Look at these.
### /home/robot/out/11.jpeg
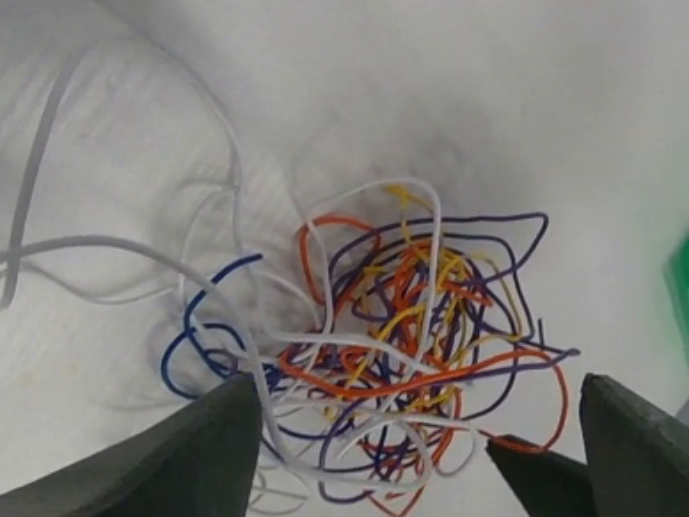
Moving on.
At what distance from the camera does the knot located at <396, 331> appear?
0.264 metres

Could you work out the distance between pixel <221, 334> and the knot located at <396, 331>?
0.069 metres

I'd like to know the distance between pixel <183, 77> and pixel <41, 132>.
0.035 metres

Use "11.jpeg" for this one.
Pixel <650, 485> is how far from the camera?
0.097 metres

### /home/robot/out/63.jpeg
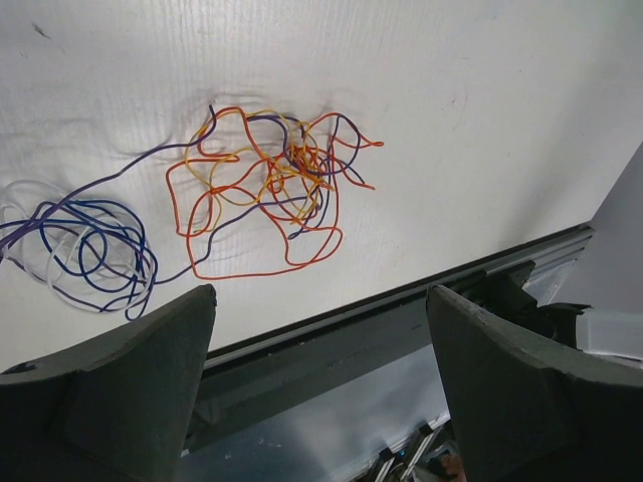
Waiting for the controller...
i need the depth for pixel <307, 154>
0.297 metres

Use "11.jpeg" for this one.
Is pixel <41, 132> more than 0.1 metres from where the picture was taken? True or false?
true

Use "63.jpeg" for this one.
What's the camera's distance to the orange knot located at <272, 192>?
0.302 metres

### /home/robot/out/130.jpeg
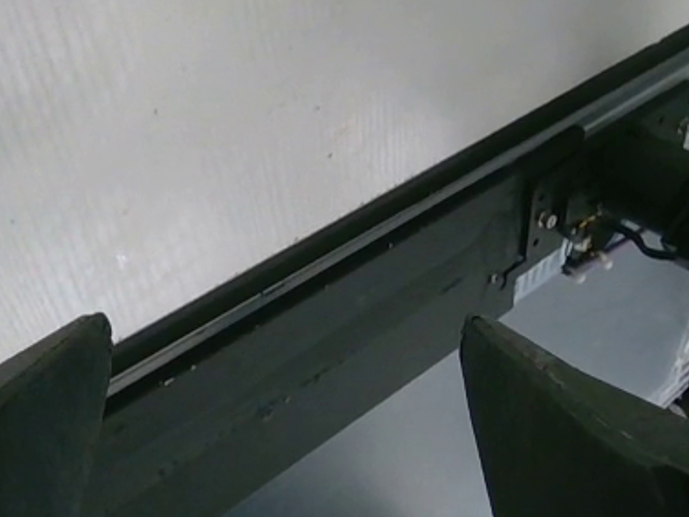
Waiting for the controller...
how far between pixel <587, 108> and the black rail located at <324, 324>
0.241 metres

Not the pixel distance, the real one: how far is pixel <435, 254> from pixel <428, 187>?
0.051 metres

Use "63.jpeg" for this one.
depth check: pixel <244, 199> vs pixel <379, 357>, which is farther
pixel <379, 357>

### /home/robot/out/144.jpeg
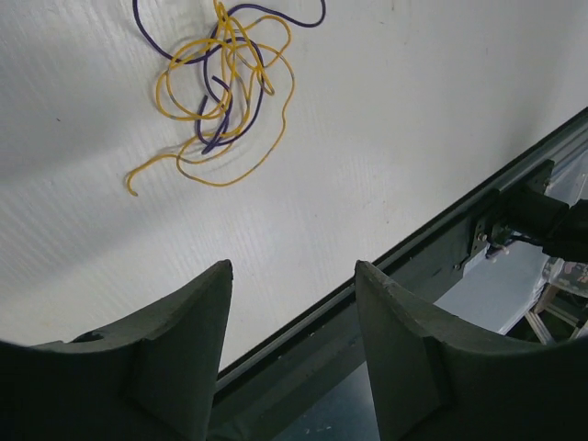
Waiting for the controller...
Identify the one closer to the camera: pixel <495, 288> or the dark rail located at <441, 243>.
the dark rail located at <441, 243>

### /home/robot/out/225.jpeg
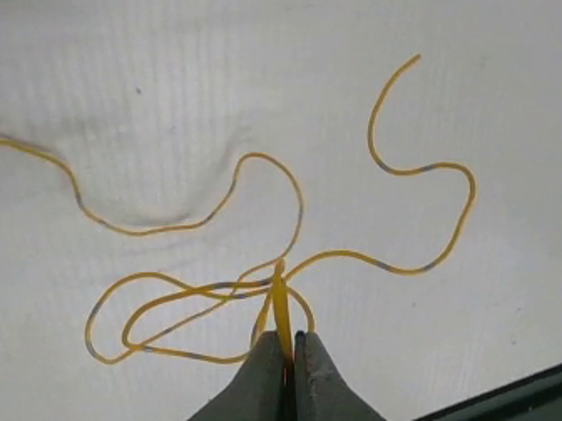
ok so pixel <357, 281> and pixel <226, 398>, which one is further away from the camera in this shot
pixel <357, 281>

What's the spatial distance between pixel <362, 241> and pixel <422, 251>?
0.038 metres

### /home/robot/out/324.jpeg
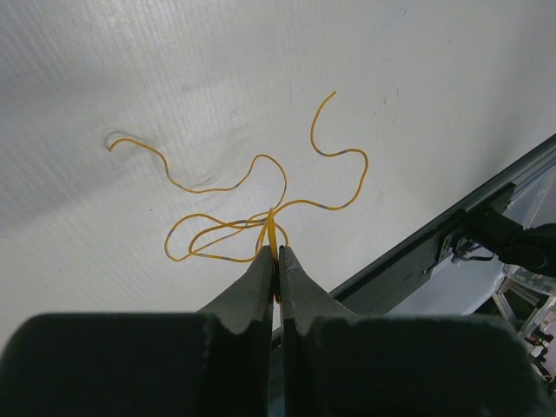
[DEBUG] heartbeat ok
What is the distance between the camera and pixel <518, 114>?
0.478 metres

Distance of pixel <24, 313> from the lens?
0.213 metres

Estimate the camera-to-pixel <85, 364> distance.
0.031 metres

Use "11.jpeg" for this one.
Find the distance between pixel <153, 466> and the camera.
0.095 metres

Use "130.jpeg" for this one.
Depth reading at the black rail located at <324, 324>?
0.413 metres

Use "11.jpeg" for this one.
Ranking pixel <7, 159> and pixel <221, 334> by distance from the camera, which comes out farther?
pixel <221, 334>

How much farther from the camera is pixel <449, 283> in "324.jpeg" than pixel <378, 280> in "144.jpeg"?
0.602 metres

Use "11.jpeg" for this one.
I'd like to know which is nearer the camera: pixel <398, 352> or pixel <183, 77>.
pixel <183, 77>

